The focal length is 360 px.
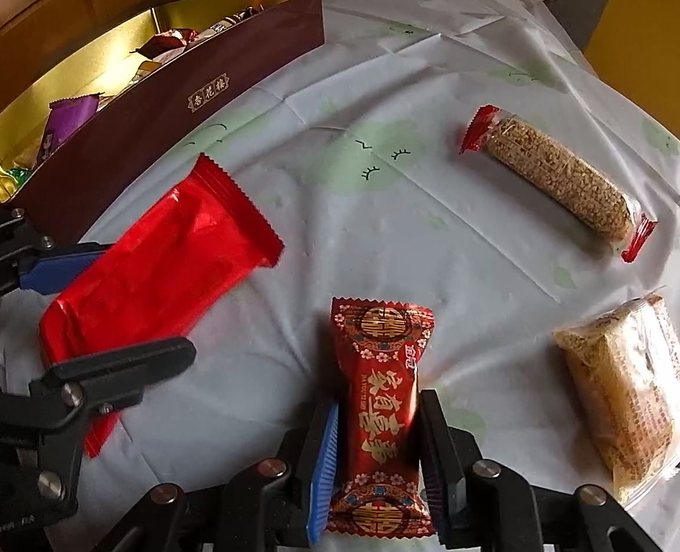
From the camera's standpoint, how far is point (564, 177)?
0.149m

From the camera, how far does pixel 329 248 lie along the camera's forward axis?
5.92 inches

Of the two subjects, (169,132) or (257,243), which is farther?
(169,132)

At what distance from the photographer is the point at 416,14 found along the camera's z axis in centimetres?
29.9

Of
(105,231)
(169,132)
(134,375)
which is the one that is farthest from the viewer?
(169,132)

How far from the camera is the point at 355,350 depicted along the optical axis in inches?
4.53

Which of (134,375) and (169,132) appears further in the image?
(169,132)

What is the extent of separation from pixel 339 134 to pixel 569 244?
0.440ft

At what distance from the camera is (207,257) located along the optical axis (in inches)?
5.00

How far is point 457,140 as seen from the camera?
184 mm

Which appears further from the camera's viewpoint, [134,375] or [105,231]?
[105,231]

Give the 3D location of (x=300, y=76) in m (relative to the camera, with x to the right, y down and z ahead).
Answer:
(-0.031, -0.144, 0.230)

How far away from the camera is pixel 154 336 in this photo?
0.113m

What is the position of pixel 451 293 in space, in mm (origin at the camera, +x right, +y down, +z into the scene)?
(45, 7, 139)

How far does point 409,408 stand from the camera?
0.336 ft

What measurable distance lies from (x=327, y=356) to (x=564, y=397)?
0.095 metres

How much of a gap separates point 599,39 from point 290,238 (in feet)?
2.856

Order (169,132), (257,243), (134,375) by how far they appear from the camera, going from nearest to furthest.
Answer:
(134,375)
(257,243)
(169,132)

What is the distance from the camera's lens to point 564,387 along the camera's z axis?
117mm

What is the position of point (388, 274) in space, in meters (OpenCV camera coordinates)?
(0.019, -0.001, 0.144)

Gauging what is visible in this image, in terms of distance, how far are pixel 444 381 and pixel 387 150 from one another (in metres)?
0.120

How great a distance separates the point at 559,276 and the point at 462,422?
3.26 inches

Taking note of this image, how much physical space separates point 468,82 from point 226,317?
21.9 cm
